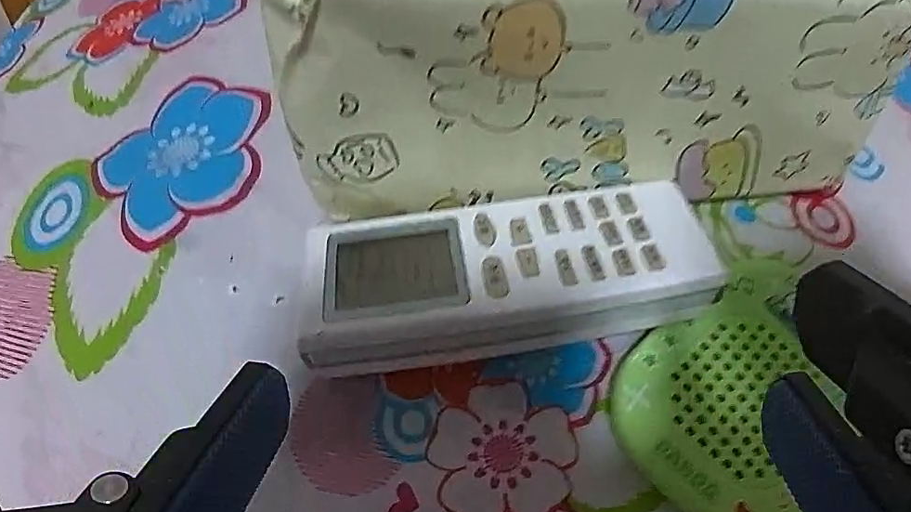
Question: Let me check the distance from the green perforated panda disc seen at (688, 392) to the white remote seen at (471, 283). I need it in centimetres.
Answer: The distance is about 6.9 centimetres.

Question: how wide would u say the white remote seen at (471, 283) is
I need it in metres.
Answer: Probably around 0.044 metres.

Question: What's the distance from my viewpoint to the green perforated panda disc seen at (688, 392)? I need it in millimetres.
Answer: Its depth is about 151 millimetres.

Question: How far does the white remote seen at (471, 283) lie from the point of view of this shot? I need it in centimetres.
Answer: It's roughly 15.0 centimetres from the lens.

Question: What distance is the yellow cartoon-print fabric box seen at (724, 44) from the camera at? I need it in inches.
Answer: That's 5.5 inches.

